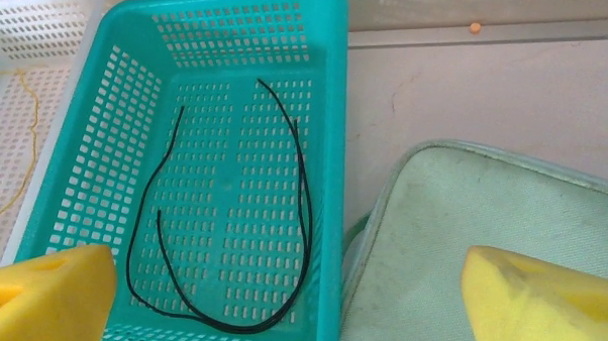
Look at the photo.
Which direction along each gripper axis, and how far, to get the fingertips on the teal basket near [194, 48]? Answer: left 4 inches, down 2 inches, forward 15 inches
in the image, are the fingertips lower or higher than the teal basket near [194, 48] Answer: lower
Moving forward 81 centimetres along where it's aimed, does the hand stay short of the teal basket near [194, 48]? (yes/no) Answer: no
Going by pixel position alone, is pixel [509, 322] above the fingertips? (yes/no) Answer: no
